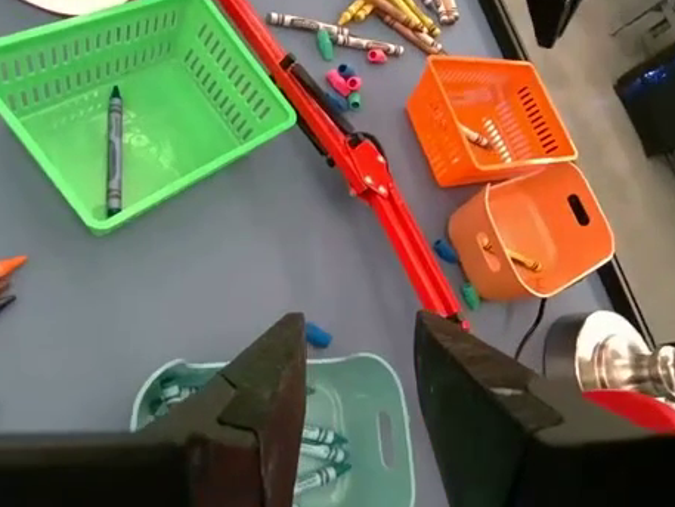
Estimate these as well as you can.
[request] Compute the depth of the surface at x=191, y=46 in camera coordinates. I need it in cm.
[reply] 33.4 cm.
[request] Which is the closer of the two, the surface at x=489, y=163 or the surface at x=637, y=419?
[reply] The surface at x=637, y=419.
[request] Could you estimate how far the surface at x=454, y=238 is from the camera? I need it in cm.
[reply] 42.3 cm.
